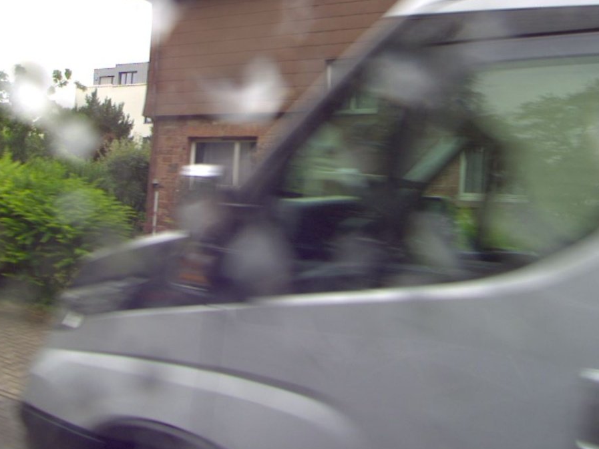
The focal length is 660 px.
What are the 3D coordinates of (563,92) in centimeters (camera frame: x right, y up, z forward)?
(62, 31, 172)

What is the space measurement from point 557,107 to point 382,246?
0.52m

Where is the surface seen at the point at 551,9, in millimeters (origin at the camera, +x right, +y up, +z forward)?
(579, 485, 1663)

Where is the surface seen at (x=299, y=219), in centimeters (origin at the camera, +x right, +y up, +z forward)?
(-1, 2, 197)

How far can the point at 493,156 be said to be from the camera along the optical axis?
1714 millimetres

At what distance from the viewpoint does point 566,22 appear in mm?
1663

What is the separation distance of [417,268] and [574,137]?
465 mm

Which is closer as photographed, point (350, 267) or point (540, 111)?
point (540, 111)

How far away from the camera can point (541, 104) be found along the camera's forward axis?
5.67 ft

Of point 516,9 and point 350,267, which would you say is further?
point 350,267

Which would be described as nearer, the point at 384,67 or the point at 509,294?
the point at 509,294

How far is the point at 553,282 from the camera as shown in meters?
1.58

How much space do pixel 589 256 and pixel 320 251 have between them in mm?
671

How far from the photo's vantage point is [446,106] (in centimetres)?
172

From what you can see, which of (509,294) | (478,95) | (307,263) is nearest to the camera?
(509,294)

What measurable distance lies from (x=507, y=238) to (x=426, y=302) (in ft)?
0.79

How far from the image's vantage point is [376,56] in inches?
71.1

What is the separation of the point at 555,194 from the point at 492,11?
46 cm

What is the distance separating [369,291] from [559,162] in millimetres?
536

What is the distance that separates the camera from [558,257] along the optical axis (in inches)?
65.3

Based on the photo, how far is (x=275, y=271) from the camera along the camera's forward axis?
1.90m

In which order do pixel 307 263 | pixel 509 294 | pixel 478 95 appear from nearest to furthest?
pixel 509 294, pixel 478 95, pixel 307 263

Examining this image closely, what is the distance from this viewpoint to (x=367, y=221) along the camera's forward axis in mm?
1905
